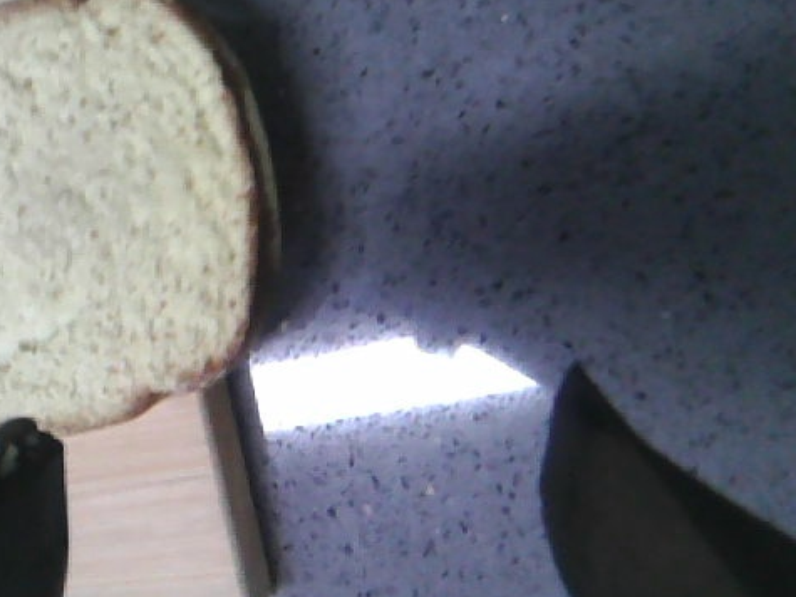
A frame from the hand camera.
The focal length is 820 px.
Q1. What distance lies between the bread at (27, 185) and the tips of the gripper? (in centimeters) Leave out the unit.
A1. 13.0

